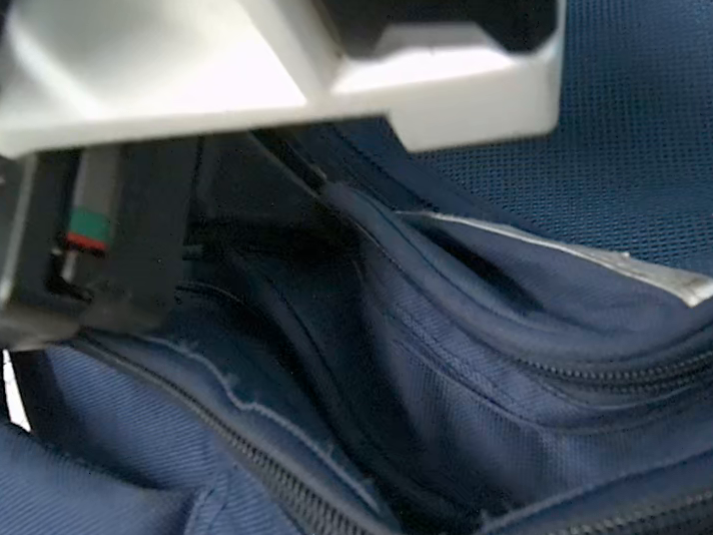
Relative to the camera, the point at <444, 34> sits at a depth of 7.6 centimeters.
The point at <116, 521> and the point at <20, 287> are 5.0 centimeters apart.
The additional distance from the camera to the point at <20, 287>, beyond the point at <449, 12>, is 3.3 centimeters.
From where the picture was taken, the point at <692, 2> is about 18.5 centimeters away.
The z-distance from the camera to the point at <440, 68> is 7.7 centimeters.
Between the point at <449, 12> and the point at <610, 324>, the distance is 8.1 centimeters.
